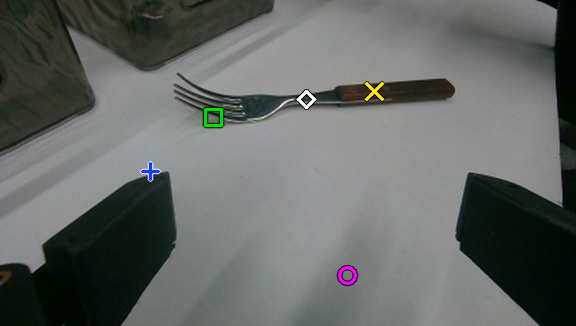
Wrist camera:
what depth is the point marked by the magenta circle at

Roughly 13.1 centimetres from the viewpoint.

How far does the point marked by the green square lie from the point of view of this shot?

It's 18.0 centimetres away.

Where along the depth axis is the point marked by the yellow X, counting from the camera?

Maybe 20.6 centimetres.

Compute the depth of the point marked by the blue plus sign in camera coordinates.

Looks like 14.8 centimetres.

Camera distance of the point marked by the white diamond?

19.7 centimetres or so.

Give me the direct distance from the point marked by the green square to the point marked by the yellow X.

About 11.1 centimetres, straight-line.

